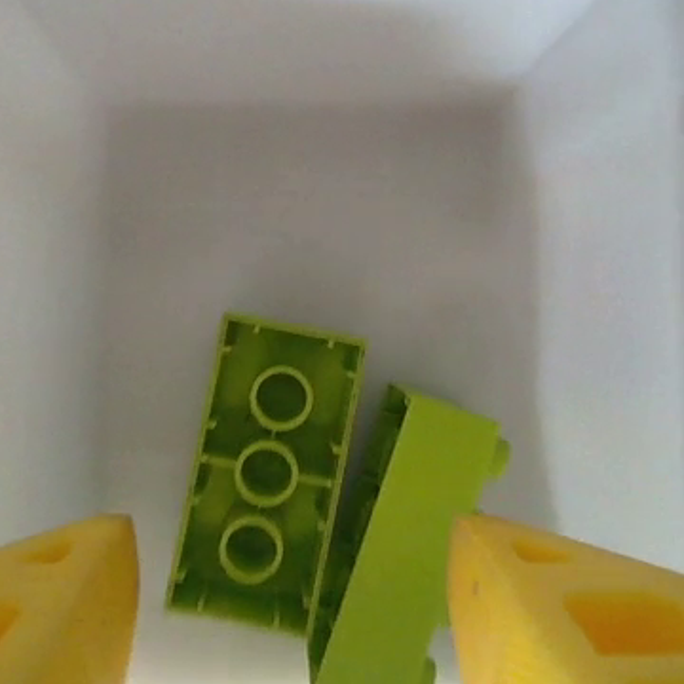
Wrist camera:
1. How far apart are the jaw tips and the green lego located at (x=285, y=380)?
It's 7.1cm.
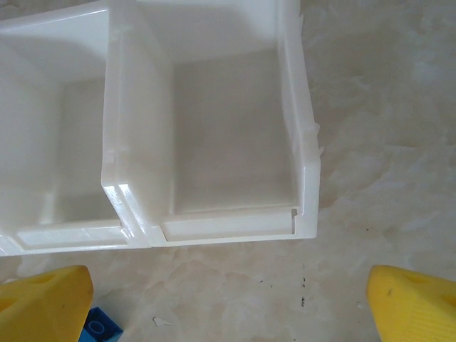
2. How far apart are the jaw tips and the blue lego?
It's 18.7cm.
